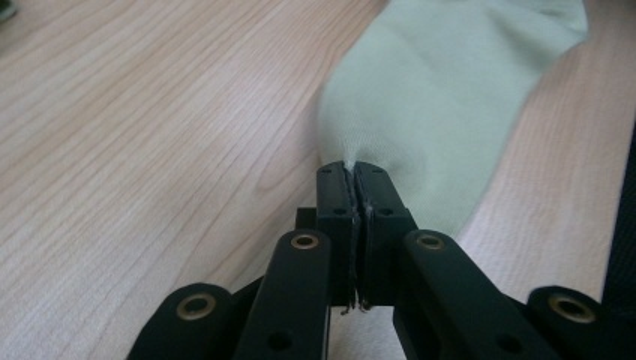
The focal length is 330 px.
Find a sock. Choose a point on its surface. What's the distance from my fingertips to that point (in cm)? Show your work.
Where the fingertips would meet: at (345, 201), depth: about 11.4 cm
Sock: at (441, 96), depth: about 14.2 cm
Forward = object depth - fingertip depth = 14.2 - 11.4 = 2.8 cm
Right of the fingertips: about 4.4 cm
Down from the fingertips: about -4.4 cm
Total distance = sqrt(forward^2 + right^2 + down^2) = sqrt(2.8^2 + 4.4^2 + (-4.4)^2) = 6.8 cm
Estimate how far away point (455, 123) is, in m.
0.135
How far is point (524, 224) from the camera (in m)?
0.127
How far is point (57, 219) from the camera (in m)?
0.110
